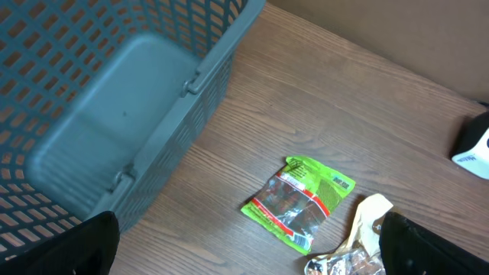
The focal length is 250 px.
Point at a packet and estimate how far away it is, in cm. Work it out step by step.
Pixel: (302, 193)
Edge pixels: (273, 233), (321, 163)
Apparent span = sqrt((321 - 273)**2 + (233 - 163)**2) = 85 px
True span ~ 15.3 cm
Depth = focal length * true span / apparent span = 250 * 15.3 / 85 = 45.0 cm
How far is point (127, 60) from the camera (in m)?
0.507
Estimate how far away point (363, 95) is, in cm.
54.0
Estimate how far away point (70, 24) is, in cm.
38.2
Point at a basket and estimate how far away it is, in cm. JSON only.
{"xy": [116, 69], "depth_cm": 50.0}
